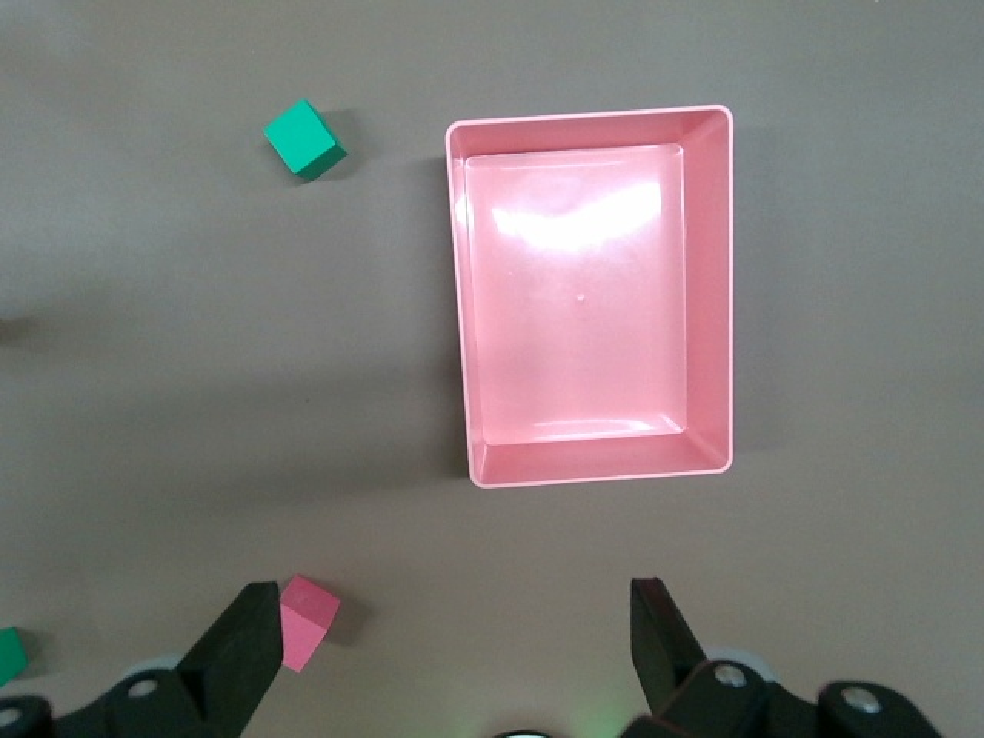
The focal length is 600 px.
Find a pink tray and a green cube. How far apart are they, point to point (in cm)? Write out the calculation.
Pink tray: at (592, 219), depth ≈ 60.4 cm
Green cube: at (299, 134), depth ≈ 54.4 cm
Gap across the image ≈ 28.6 cm
Depth gap = 60.4 - 54.4 = 6.0 cm
Distance = sqrt(gap across the image^2 + depth gap^2) = sqrt(28.6^2 + 6.0^2) = 29.2 cm
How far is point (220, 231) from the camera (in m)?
0.606
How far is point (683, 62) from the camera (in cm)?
57.2
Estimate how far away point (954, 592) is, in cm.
68.4
